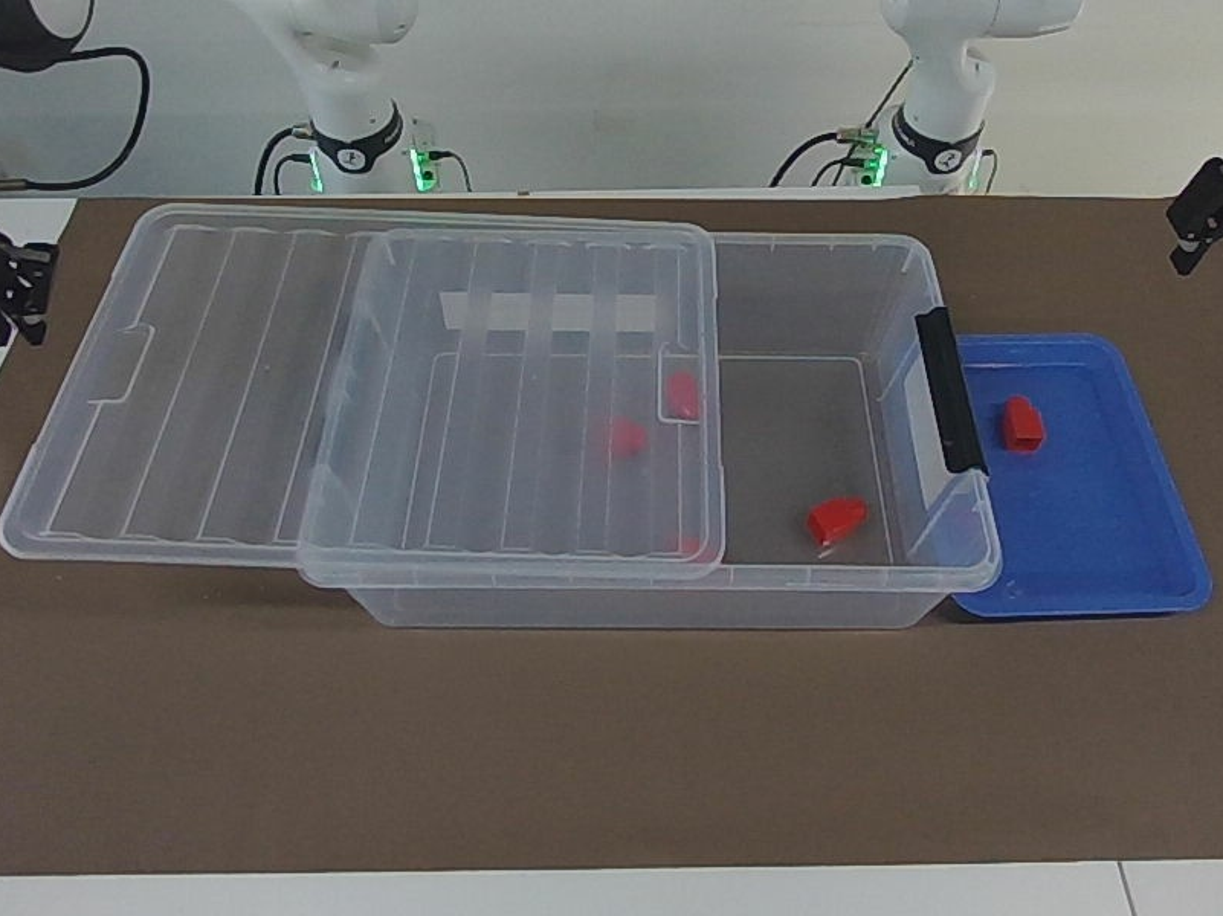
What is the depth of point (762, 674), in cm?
88.3
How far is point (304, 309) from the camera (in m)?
0.894
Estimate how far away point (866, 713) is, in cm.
86.2
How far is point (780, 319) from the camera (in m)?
1.135
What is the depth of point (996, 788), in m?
0.826
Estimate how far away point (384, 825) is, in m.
0.799
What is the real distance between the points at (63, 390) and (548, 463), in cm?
43.0
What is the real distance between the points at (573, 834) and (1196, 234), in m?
0.690
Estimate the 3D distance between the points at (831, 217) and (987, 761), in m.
0.689
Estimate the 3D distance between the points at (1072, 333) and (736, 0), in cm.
93.0
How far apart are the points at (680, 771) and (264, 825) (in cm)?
35.8
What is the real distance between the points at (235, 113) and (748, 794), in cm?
163.9
